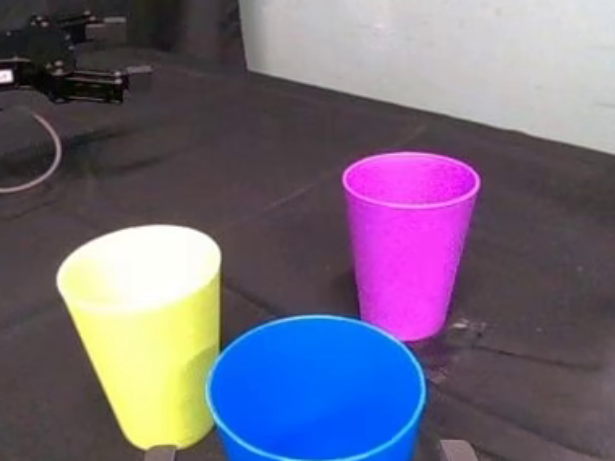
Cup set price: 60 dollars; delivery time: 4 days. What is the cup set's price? 60 dollars
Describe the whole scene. Three plastic-looking cups, one yellow, one blue and one magenta, stand on a dark cloth-like surface. A black robotic gripper with a cable is at the upper left. A pale wall or panel is in the background at the upper right.
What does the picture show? The picture shows three brightly coloured cups on a dark surface, with black robotic equipment in the background.
Quick one: depth of the spot at column 70, row 178? Round it. 0.53m
Report the depth value at the spot at column 165, row 220. Round it. 0.46m
What is the depth value of the blue cup near column 319, row 440? Round it. 0.22m
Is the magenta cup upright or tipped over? The magenta cup is upright.
Work out how far the yellow-green cup near column 144, row 332 is from the camera's viewpoint. Round it. 0.22m
